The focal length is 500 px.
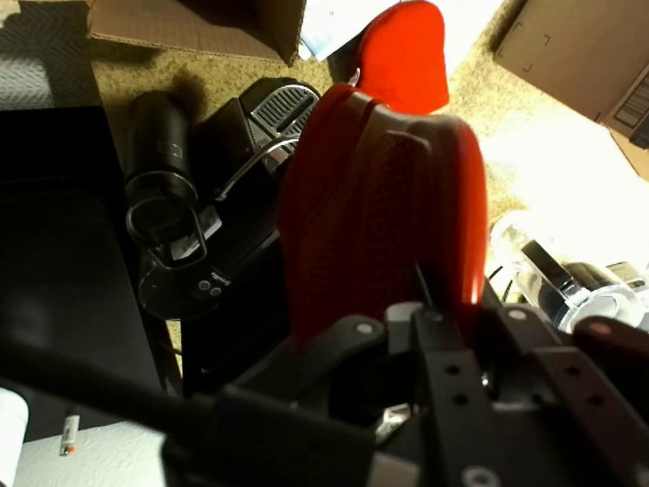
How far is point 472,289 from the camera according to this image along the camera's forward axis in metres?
0.140

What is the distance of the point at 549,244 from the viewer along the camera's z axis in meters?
0.942

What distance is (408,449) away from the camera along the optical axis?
0.278ft

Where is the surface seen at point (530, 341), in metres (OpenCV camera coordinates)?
(0.047, 0.022, 0.111)

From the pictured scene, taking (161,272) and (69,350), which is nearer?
(161,272)

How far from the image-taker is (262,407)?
0.298 ft

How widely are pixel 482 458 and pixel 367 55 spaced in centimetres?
62.6

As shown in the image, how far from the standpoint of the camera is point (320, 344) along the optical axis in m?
0.113

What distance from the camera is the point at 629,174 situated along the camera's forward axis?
0.977 meters

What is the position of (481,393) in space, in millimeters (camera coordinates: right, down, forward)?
(29, 27, 89)

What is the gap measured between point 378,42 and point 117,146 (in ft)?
1.235

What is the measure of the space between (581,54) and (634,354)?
0.624m

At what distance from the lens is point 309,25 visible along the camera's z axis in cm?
59.9

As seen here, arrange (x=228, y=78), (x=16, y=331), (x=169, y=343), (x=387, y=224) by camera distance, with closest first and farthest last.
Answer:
(x=387, y=224)
(x=228, y=78)
(x=16, y=331)
(x=169, y=343)

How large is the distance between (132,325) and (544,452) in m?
0.924

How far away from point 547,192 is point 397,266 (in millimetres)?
885

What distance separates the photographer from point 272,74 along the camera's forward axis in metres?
0.681

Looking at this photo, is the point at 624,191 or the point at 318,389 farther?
the point at 624,191

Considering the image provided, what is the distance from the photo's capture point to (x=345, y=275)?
19.9 centimetres

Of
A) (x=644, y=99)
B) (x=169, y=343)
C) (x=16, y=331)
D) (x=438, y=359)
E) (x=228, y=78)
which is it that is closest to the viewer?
(x=438, y=359)

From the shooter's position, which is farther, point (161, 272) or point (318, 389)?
point (161, 272)

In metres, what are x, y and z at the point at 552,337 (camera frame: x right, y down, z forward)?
(0.054, 0.023, 0.115)

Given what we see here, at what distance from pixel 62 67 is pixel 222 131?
0.321 meters
